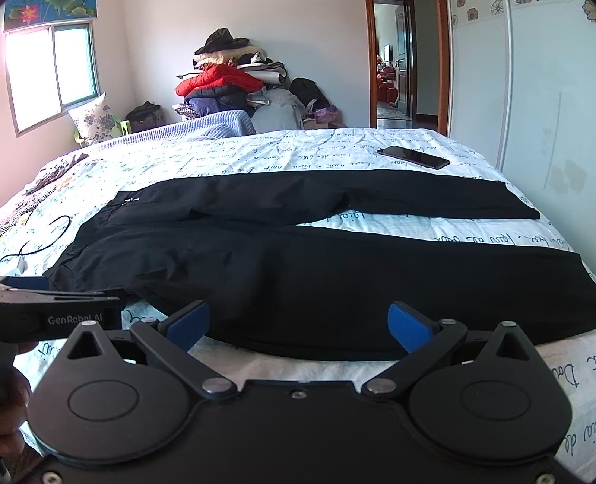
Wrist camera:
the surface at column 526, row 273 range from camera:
22.8 cm.
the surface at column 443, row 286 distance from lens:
24.5 cm.
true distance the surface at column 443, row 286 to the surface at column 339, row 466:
24.8 cm.
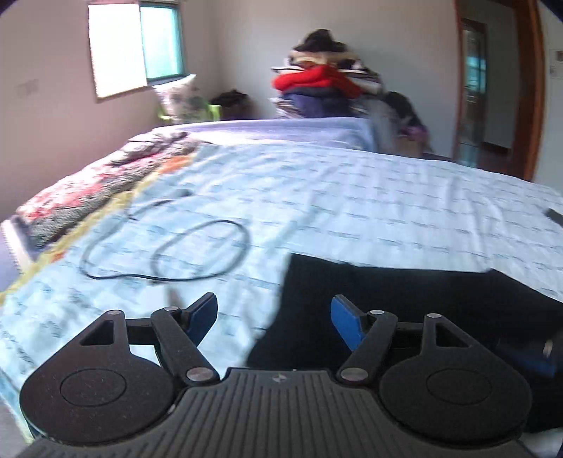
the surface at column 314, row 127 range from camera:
118.6 cm.
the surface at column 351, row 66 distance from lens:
183.4 cm.
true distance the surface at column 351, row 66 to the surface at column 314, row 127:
121.0 cm.
